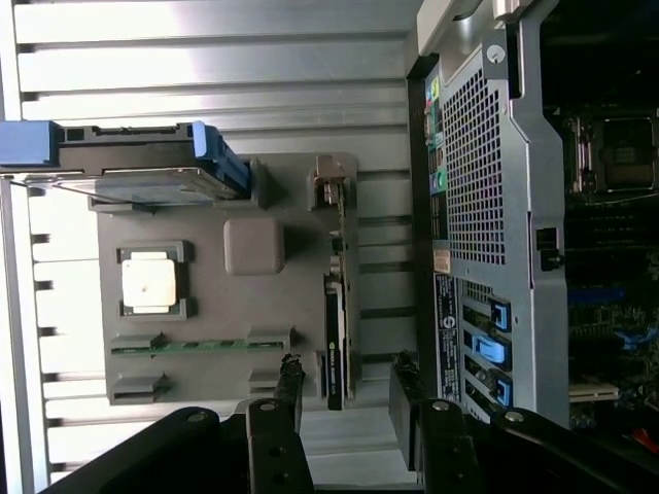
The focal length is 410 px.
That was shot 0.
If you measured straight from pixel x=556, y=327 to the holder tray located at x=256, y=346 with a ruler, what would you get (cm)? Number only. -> 21.4
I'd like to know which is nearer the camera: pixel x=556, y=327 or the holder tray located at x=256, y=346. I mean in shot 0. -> pixel x=556, y=327
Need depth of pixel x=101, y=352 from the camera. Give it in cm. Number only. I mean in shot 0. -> 34.5
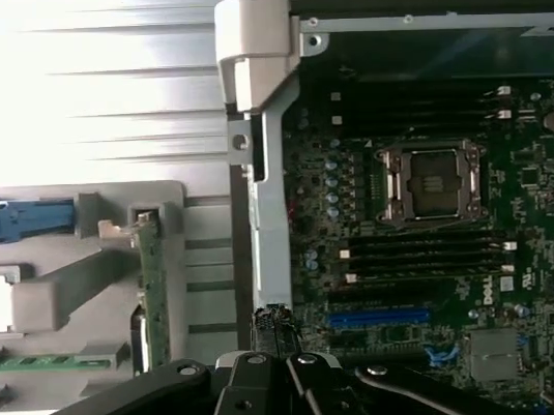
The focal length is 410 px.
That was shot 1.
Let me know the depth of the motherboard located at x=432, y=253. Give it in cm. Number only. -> 37.0
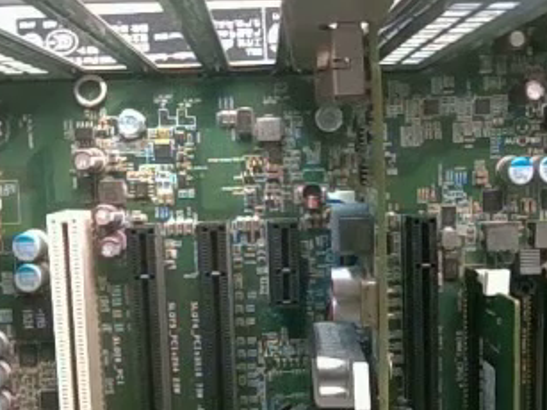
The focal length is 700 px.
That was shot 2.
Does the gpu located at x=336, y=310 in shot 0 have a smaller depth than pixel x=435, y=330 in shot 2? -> No.
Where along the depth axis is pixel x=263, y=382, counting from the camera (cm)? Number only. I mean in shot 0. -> 32.2
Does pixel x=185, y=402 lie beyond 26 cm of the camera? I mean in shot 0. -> Yes.
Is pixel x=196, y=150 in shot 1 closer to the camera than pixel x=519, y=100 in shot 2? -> No.
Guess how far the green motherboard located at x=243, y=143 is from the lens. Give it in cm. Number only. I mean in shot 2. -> 20.9
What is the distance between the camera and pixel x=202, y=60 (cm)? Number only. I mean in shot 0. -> 34.1
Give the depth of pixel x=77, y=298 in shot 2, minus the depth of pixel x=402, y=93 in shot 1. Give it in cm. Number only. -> -16.0
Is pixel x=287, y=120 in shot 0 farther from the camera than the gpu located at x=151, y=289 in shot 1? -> Yes.
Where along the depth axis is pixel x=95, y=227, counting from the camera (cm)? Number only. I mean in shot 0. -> 34.2
